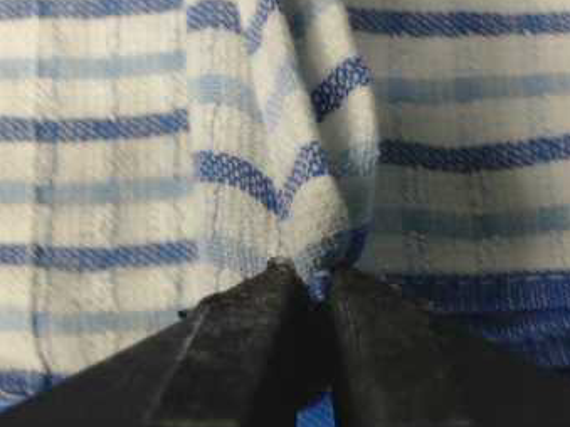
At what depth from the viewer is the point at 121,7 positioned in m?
0.203

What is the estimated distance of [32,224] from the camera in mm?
190

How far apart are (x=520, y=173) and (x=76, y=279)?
8.0 centimetres

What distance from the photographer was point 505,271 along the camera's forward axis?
188mm

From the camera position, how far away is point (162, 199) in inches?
7.67

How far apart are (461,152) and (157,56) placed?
0.058 meters

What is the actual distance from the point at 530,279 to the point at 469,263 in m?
0.011

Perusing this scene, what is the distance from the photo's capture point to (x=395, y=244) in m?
0.188

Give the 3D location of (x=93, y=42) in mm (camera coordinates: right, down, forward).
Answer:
(-35, -31, 201)

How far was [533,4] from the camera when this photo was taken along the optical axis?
0.637ft

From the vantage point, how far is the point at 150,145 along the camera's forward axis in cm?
19.7

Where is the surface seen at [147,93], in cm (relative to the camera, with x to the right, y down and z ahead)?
(-2.5, -2.2, 19.8)

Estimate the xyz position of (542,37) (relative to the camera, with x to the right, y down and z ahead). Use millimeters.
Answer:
(46, -31, 193)

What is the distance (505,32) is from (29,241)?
91 millimetres

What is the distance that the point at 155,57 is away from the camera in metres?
0.200

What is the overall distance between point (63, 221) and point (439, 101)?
6.9cm

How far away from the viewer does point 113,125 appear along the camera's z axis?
196 mm

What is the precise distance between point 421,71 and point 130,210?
2.25 inches
